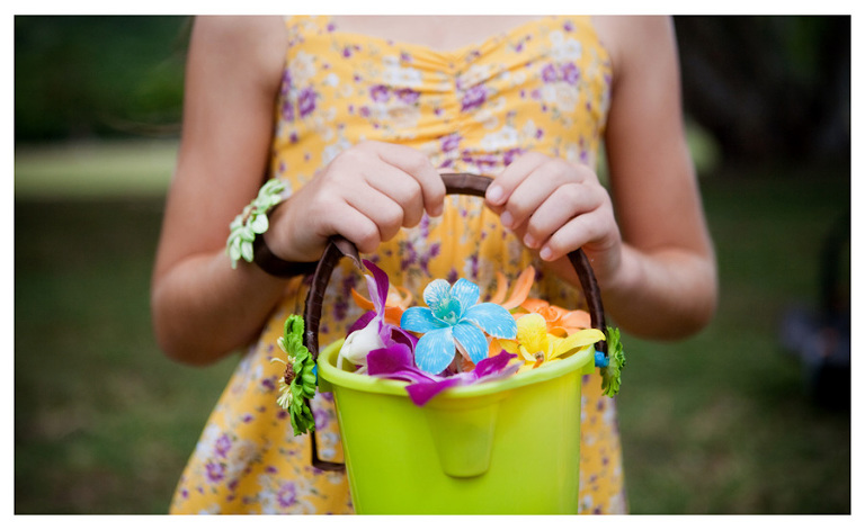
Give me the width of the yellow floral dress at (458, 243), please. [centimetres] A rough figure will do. Looks like 39 cm.
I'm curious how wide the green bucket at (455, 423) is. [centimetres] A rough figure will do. I'd estimate 18 cm.
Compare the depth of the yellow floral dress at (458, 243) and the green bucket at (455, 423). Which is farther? The yellow floral dress lies farther out.
